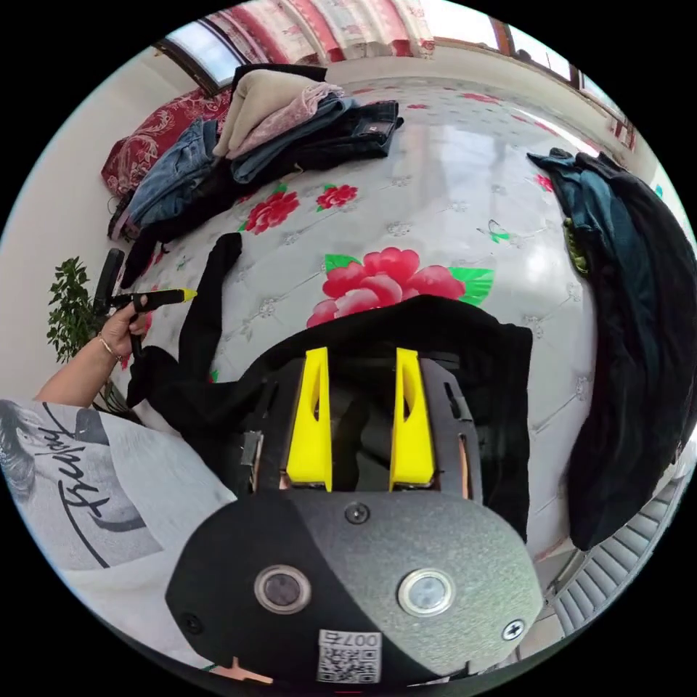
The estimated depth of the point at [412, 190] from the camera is 34 centimetres.
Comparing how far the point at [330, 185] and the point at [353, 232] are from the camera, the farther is the point at [330, 185].
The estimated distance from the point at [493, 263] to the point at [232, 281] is 54 centimetres.
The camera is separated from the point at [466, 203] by 30 centimetres.
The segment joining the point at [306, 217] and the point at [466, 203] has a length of 35 centimetres.
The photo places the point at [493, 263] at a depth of 27 centimetres.
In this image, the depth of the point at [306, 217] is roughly 40 centimetres.
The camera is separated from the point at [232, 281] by 42 centimetres.
